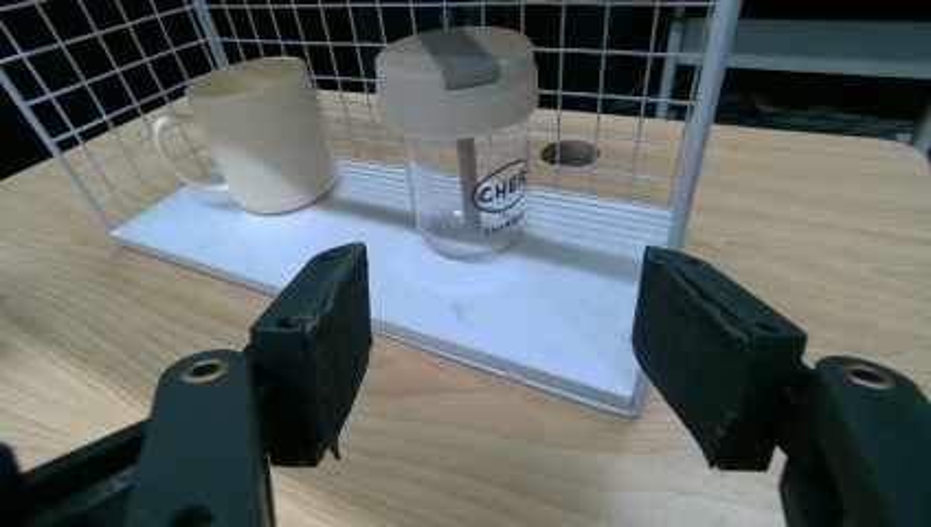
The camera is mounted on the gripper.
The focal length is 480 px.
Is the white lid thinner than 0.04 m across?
no

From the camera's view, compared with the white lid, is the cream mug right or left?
left

